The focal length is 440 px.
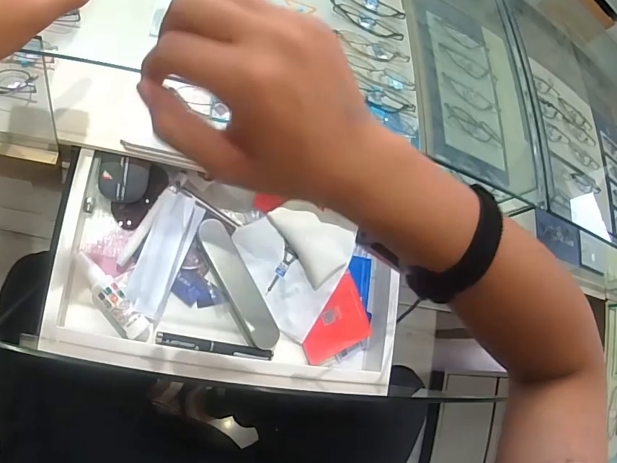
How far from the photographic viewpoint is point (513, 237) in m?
0.264

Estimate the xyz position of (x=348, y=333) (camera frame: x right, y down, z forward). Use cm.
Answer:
(5.7, 13.5, 58.8)

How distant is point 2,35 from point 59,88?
0.845ft

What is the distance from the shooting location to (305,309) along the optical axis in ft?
1.879

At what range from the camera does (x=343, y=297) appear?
58.6cm

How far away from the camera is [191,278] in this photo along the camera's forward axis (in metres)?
0.519

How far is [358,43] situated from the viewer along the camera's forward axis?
0.645 meters

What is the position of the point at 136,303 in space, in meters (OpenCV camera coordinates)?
(-0.190, 0.081, 0.462)

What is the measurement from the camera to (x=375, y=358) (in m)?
0.597

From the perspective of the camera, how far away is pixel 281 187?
0.705 ft

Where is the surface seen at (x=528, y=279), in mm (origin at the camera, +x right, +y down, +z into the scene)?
(147, 28, 264)

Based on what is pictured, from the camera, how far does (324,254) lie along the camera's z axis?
582 millimetres

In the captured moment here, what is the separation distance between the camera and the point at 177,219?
1.609 ft
